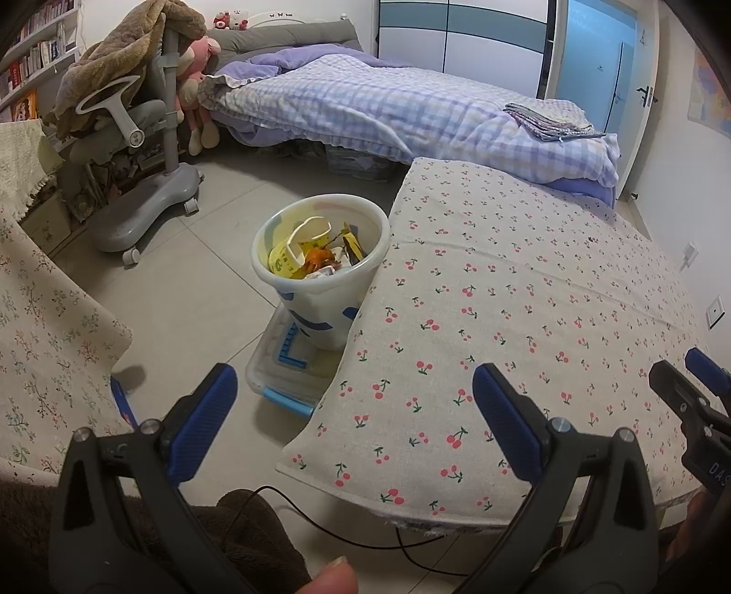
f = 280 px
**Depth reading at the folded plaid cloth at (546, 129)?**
Approx. 0.437 meters

